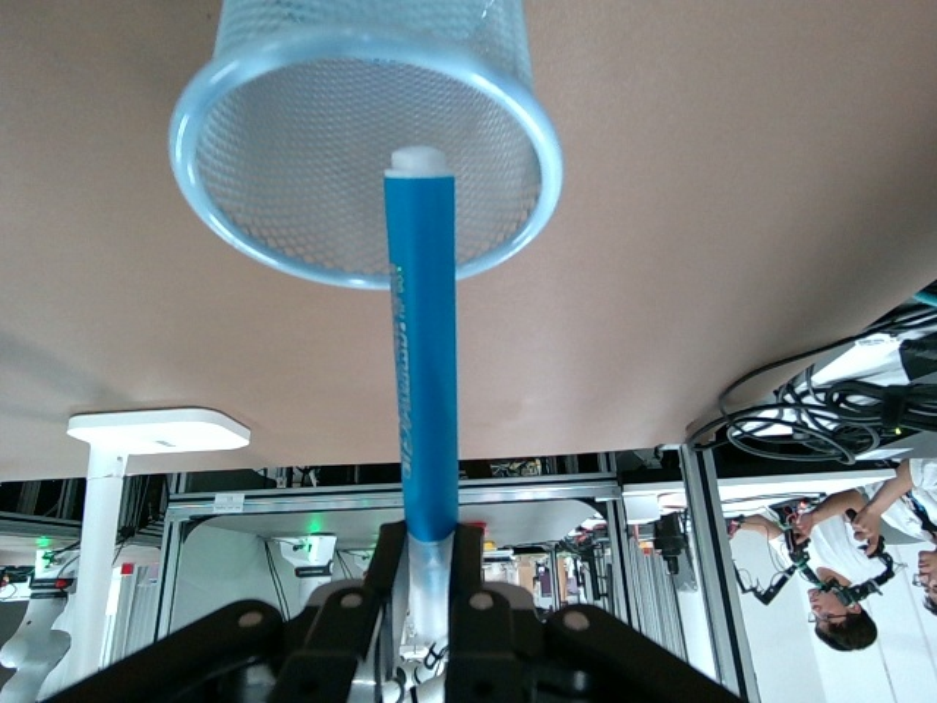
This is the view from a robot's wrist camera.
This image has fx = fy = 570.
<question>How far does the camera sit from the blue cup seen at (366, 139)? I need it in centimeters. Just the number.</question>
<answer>18.6</answer>
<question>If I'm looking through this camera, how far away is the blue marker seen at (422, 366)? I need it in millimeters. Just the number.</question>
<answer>125</answer>
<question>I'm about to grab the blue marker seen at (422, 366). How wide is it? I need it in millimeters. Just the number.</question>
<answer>14</answer>
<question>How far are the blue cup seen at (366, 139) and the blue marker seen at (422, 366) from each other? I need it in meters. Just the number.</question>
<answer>0.098</answer>
